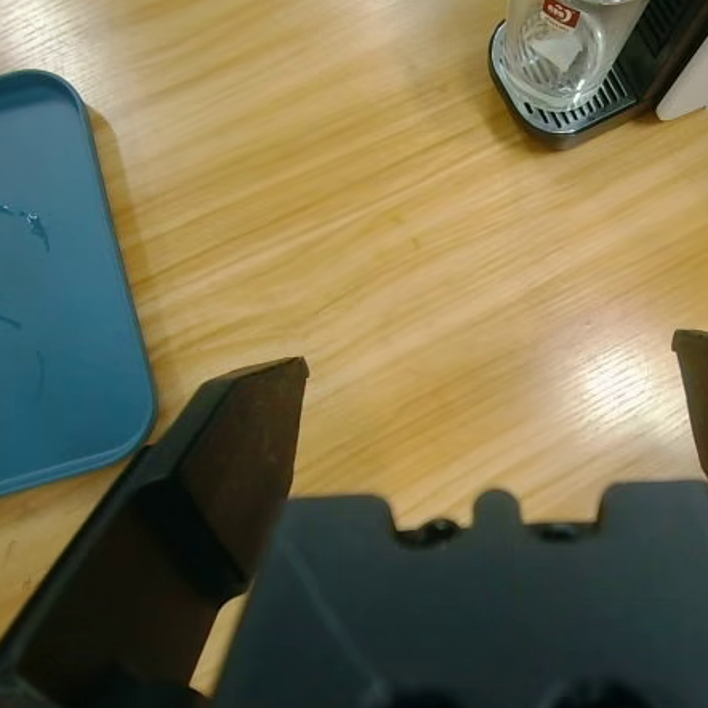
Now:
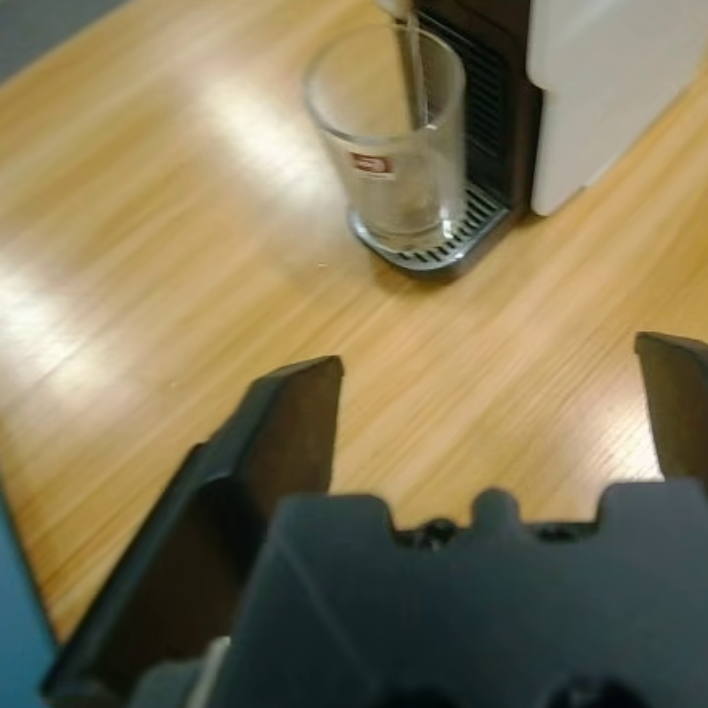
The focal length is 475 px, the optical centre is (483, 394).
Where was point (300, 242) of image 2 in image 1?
[429, 53]
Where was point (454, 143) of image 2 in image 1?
[627, 22]
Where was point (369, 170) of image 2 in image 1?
[554, 17]
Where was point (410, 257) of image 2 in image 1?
[534, 111]
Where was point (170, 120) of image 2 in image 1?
out of view
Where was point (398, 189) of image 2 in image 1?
[553, 44]
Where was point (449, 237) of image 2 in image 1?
[575, 107]
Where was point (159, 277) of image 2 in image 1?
[285, 36]
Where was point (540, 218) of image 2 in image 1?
[657, 121]
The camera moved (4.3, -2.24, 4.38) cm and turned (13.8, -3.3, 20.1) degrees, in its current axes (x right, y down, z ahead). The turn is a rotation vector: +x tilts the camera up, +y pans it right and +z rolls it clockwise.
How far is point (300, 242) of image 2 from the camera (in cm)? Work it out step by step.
In image 1: (429, 53)
Lens distortion: small
Without the rotation = (429, 53) rotated by (-13.8, 3.3, -20.1) degrees = (380, 232)
Shift in x = 380 − 300 = 80 px
Pixels from centre = 380 − 483 = -103 px
Depth = (focal length × move right − pixels from centre × move ahead) ÷ shift = (475 × 4.3 − (-103) × 4.38) ÷ 80 = (2042.5 − (-451.14)) ÷ 80 = 2493.64 ÷ 80 = 31.2 cm
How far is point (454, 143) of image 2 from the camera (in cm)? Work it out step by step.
In image 1: (627, 22)
Lens distortion: small
Without the rotation = (627, 22) rotated by (-13.8, 3.3, -20.1) degrees = (533, 150)
Shift in x = 533 − 454 = 79 px
Pixels from centre = 533 − 483 = 50 px
Depth = (focal length × move right − pixels from centre × move ahead) ÷ shift = (475 × 4.3 − 50 × 4.38) ÷ 79 = (2042.5 − 219) ÷ 79 = 1823.5 ÷ 79 = 23.1 cm
